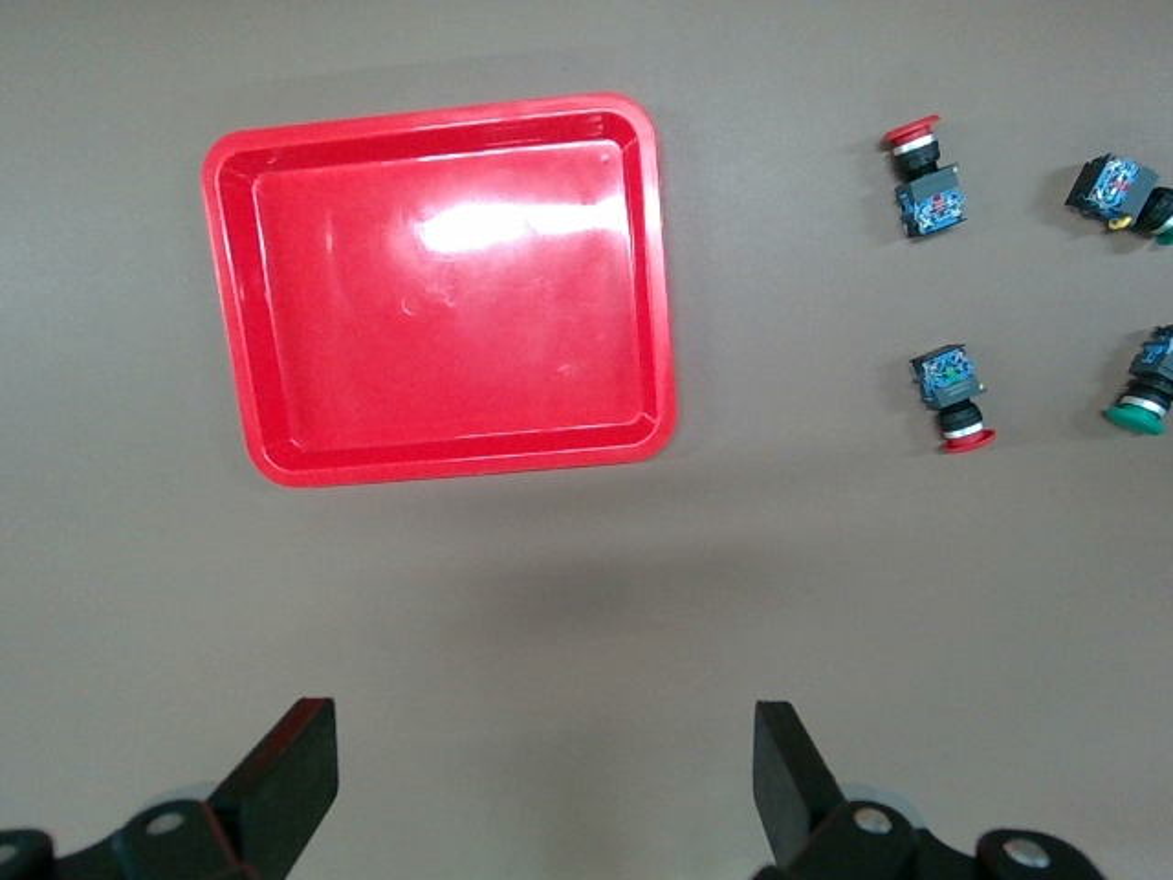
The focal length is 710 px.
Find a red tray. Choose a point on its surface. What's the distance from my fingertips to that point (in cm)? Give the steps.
Where the fingertips would meet: at (547, 716), depth ≈ 16.4 cm
Red tray: at (442, 275), depth ≈ 54.4 cm
Ahead = object depth − fingertip depth = 54.4 − 16.4 = 38.0 cm
Right of the fingertips ≈ -10.4 cm
Down from the fingertips ≈ -19.4 cm
Total distance = √(ahead² + right² + down²) = √(38.0² + (-10.4)² + (-19.4)²) = 43.9 cm
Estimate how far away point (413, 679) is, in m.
0.60
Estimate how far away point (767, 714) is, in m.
0.14
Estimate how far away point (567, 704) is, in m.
0.60
